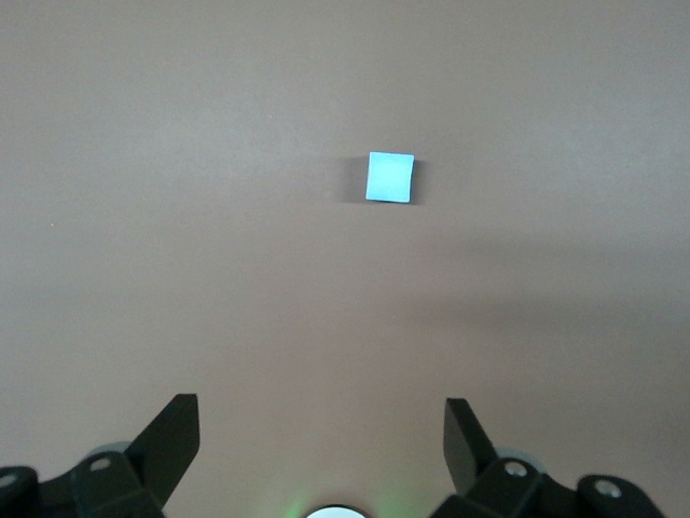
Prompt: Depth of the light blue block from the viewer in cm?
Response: 54.9

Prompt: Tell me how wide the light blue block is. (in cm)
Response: 5.6

